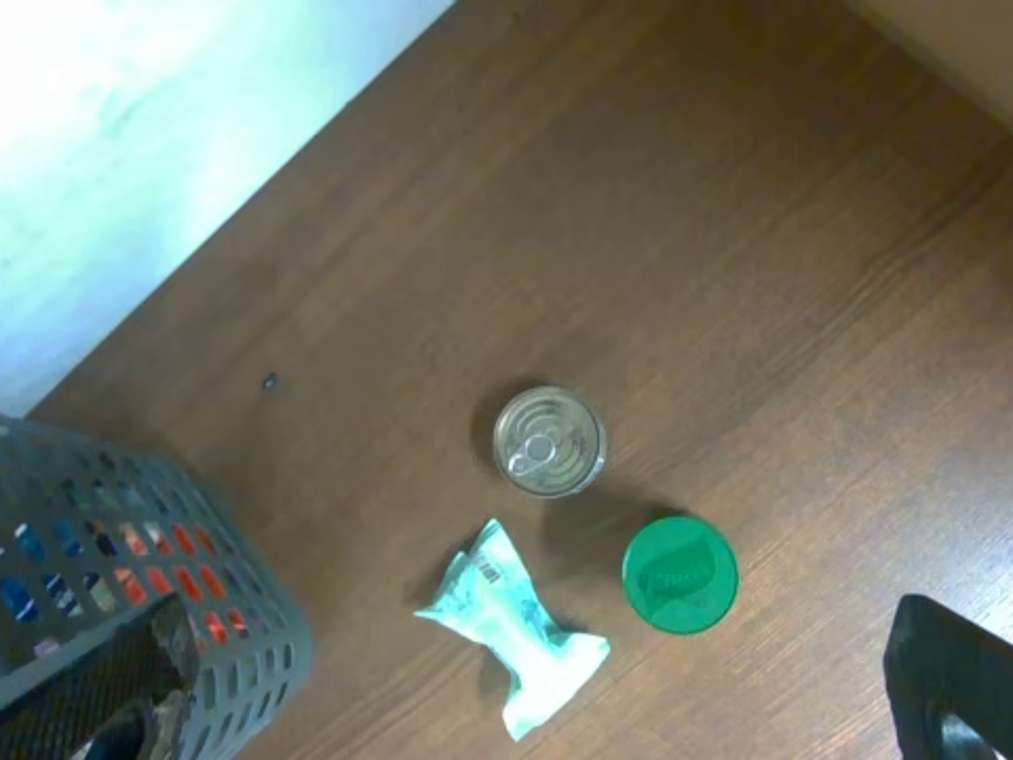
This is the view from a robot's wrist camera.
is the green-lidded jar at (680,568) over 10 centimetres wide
no
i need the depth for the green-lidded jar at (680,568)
~38.8 centimetres
